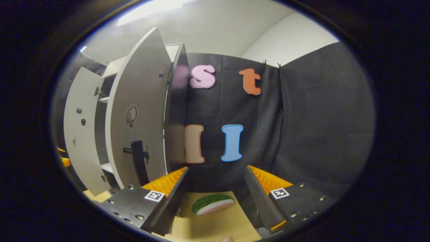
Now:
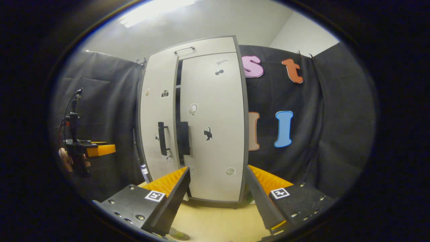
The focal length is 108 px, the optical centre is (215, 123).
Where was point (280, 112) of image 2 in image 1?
[228, 125]
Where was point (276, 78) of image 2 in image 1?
[229, 89]
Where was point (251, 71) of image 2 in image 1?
[201, 81]
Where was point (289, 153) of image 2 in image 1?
[239, 168]
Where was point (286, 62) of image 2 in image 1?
[244, 72]
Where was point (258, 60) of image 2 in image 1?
[212, 70]
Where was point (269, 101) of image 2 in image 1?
[216, 112]
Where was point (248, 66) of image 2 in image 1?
[199, 76]
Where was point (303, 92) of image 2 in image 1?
[259, 104]
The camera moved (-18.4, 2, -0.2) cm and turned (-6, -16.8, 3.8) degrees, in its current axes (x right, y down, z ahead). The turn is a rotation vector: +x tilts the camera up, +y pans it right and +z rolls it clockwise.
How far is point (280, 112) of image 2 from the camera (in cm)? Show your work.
In image 1: (228, 125)
Lens distortion: too large to triangulate
Depth ~ 70.6 cm
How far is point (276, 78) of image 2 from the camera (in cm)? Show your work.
In image 1: (229, 89)
Lens distortion: too large to triangulate
Depth ~ 67.4 cm
